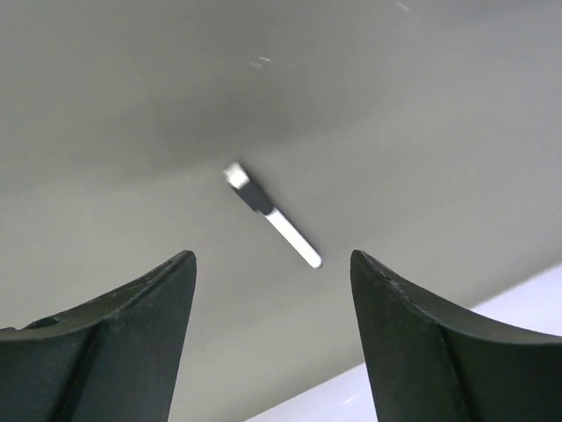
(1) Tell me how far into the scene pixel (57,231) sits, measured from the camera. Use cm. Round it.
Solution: Approx. 19 centimeters
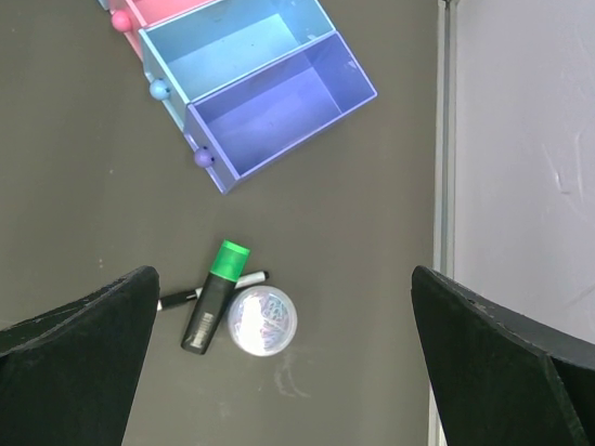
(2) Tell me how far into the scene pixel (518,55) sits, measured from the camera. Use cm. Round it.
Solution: Approx. 47 centimeters
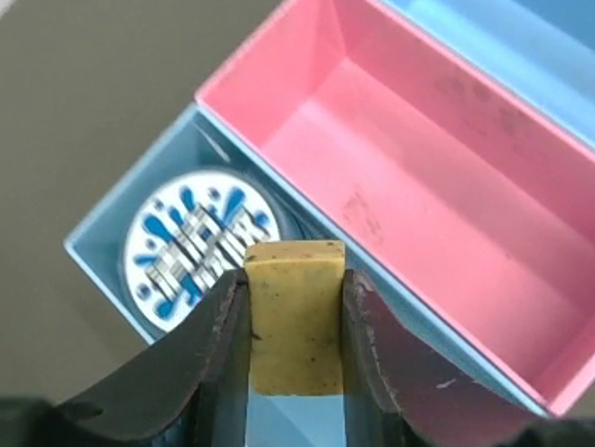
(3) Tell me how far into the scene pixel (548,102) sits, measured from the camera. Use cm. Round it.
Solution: Approx. 29 centimeters
